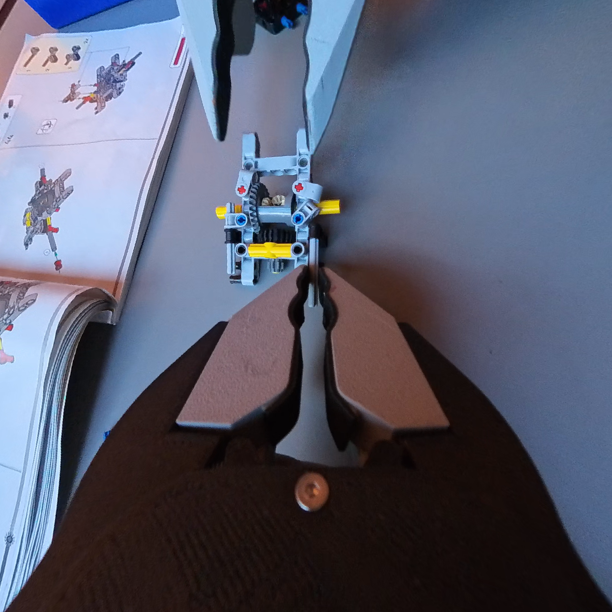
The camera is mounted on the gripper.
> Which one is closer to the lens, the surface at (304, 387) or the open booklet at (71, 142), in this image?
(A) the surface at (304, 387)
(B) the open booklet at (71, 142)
(A) the surface at (304, 387)
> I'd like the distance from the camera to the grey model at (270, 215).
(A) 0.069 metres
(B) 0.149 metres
(B) 0.149 metres
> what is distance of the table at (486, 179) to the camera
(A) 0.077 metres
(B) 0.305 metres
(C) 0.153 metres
(C) 0.153 metres
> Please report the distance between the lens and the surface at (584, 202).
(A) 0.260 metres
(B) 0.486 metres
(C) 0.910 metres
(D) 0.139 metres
(D) 0.139 metres
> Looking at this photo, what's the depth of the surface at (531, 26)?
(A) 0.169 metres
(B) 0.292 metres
(A) 0.169 metres
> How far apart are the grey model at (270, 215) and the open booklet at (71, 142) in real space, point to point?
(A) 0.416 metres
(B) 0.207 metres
(B) 0.207 metres
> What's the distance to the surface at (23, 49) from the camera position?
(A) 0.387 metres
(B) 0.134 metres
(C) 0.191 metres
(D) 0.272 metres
(D) 0.272 metres
